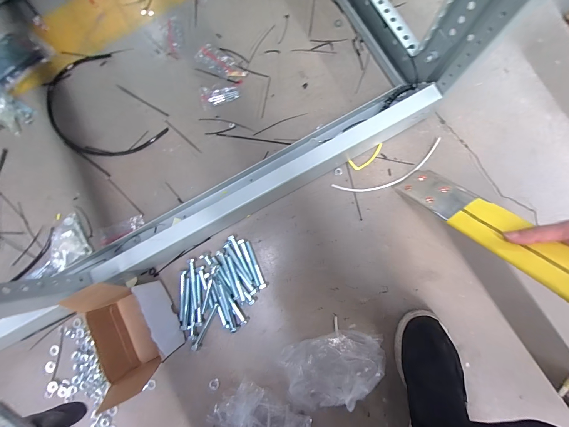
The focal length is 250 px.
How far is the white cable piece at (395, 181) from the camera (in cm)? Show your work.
Edge pixels: (332, 187), (441, 139)
Physical size ≈ 22.8 cm
Size in pixels = sqrt((441 - 332)^2 + (187 - 139)^2) = 119 px
Depth = focal length * physical size / size in pixels = 250 * 22.8 / 119 = 47.9 cm
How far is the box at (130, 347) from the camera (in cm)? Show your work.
Edge pixels: (94, 283), (132, 397)
Physical size ≈ 19.6 cm
Size in pixels = sqrt((132 - 94)^2 + (397 - 283)^2) = 120 px
Depth = focal length * physical size / size in pixels = 250 * 19.6 / 120 = 40.8 cm
